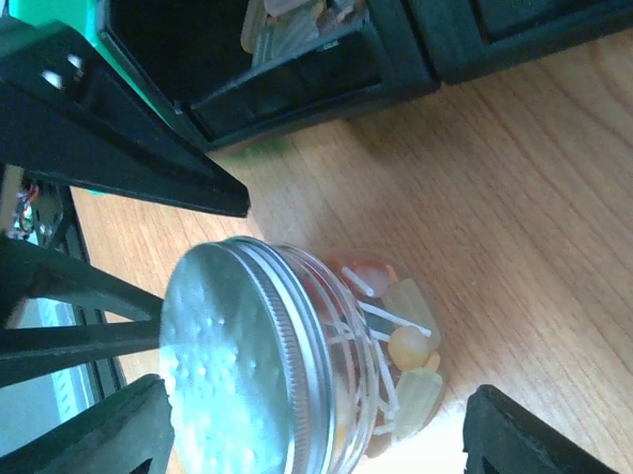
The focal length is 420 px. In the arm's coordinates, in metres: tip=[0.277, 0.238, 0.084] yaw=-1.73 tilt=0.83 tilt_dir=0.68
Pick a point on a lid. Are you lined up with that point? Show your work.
Lid: at (245, 364)
Spot straight below the gripper: (423, 369)
Offset right in the image ≈ -0.027 m
Offset up in the image ≈ 0.006 m
Image right, in the arm's axes = (cos(yaw), sin(yaw)) = (cos(-1.73), sin(-1.73)) = (-0.159, -0.987)
Image up, in the arm's axes = (-sin(yaw), cos(yaw)) = (0.987, -0.159)
Move = offset right × image right + offset up × image up = -0.027 × (-0.159, -0.987) + 0.006 × (0.987, -0.159) = (0.010, 0.026) m
Target = tip + move = (0.277, 0.238) + (0.010, 0.026) = (0.287, 0.264) m
Distance to move = √(0.010² + 0.026²) = 0.028 m
Lined up (within 0.02 m)? 0.028 ≥ 0.02, so no
